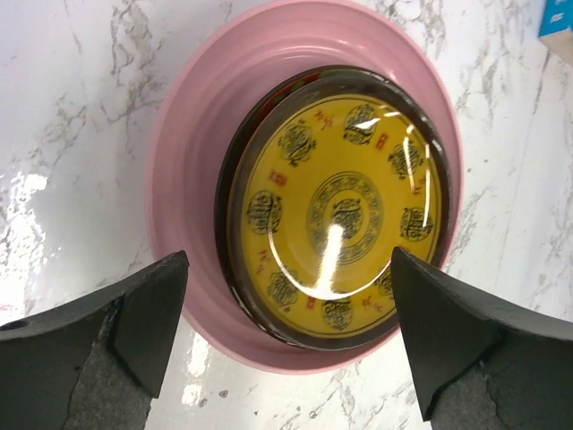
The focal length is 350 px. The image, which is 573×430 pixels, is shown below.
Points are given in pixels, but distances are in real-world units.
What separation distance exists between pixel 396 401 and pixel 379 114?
0.22 meters

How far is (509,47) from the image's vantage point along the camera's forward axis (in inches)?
11.29

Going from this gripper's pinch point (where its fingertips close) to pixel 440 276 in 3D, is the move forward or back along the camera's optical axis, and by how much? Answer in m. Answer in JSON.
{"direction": "back", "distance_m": 0.039}

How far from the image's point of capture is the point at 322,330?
0.20 metres

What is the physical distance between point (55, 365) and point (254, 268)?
112 mm

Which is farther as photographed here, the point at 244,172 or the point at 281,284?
the point at 281,284

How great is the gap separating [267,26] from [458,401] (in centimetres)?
16.5

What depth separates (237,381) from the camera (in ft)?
0.67

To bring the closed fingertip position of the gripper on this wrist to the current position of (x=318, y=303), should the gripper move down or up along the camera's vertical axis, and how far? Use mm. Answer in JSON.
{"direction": "down", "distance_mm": 31}

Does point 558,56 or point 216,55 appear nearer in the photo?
point 216,55

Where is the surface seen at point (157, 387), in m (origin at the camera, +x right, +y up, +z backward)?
(-0.045, -0.057, -0.116)

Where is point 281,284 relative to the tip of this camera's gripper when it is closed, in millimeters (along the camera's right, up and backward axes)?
(-4, -18, -38)

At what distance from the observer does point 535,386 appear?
0.06 m

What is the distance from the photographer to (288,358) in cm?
18.9

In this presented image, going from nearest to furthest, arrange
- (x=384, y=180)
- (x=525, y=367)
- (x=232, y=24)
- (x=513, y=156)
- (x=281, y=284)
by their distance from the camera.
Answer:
1. (x=525, y=367)
2. (x=232, y=24)
3. (x=281, y=284)
4. (x=384, y=180)
5. (x=513, y=156)

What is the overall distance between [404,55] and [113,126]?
0.16 meters

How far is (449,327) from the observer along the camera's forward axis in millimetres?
93

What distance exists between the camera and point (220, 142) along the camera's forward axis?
17.2cm

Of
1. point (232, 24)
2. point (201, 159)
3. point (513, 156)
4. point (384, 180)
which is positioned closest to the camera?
point (232, 24)

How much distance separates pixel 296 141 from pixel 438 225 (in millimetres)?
114

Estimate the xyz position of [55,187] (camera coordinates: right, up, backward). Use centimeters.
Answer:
(-10.2, 1.2, -15.1)

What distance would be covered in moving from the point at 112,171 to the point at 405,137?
0.16m

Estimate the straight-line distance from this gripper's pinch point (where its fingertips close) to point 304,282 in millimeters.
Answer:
51

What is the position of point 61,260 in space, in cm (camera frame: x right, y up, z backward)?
(-10.3, -2.0, -15.5)

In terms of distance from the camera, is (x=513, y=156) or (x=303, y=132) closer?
(x=303, y=132)

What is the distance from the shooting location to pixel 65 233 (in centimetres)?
15.5

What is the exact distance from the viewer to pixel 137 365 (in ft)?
0.33
